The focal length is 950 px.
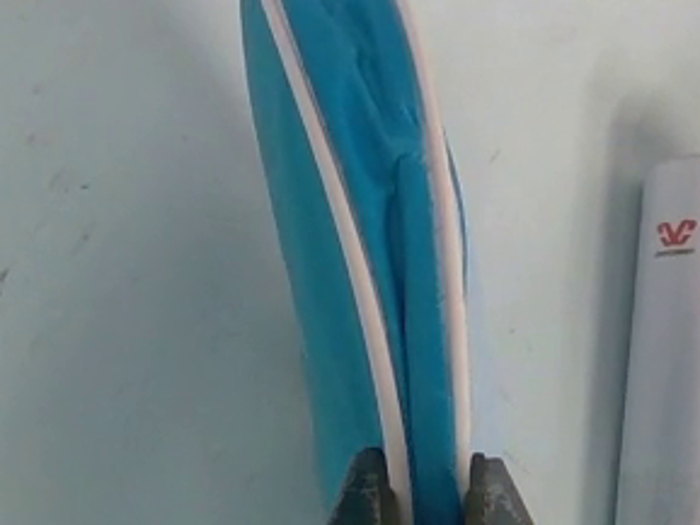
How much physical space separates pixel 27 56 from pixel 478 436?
22.0 cm

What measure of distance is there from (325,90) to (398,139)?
14 mm

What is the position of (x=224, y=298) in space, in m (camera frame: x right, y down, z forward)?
(-0.043, 0.013, 0.337)

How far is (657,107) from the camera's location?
48.4 cm

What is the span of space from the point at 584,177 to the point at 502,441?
135 mm

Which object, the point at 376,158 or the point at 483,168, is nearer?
the point at 376,158

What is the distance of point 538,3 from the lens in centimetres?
44.2

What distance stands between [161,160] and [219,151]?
0.022 metres

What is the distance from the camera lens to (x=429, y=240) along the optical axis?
13.4cm

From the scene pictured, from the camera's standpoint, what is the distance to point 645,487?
1.338ft

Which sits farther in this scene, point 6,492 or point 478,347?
point 478,347

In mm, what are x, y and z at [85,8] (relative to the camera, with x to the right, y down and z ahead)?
(-83, -80, 322)

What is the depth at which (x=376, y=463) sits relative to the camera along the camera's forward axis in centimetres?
13.5

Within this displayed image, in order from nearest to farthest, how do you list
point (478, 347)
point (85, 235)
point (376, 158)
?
1. point (376, 158)
2. point (85, 235)
3. point (478, 347)

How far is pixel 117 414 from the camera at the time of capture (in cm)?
31.1

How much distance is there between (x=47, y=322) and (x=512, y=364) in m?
0.197

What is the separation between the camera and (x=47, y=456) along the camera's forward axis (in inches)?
11.72

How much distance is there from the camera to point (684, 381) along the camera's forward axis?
1.338 feet

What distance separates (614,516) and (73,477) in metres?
0.257

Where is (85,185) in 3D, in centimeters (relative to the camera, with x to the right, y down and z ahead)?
(-8.3, -2.4, 31.5)

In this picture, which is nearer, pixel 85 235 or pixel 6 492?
pixel 6 492

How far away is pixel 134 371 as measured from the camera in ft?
1.037

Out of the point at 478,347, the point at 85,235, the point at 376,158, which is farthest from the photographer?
the point at 478,347
